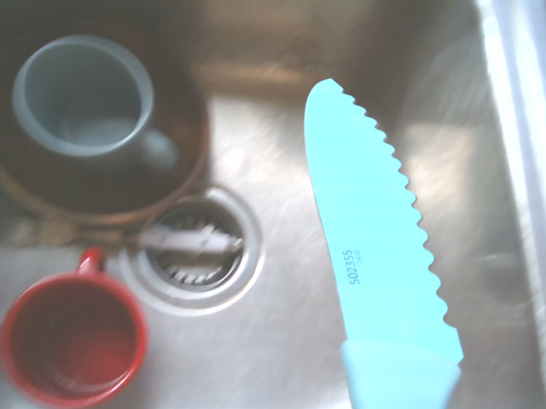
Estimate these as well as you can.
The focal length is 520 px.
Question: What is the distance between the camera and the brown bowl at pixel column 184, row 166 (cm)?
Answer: Around 42.2 cm.

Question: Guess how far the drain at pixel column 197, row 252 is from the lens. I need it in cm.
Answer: It's about 42.6 cm away.

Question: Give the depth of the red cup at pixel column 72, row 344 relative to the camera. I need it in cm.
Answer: Approximately 38.1 cm.

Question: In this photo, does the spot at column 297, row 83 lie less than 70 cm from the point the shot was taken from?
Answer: Yes.

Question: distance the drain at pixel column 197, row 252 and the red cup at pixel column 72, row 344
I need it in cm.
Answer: It's about 11.4 cm.

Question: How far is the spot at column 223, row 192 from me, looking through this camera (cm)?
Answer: About 43.7 cm from the camera.

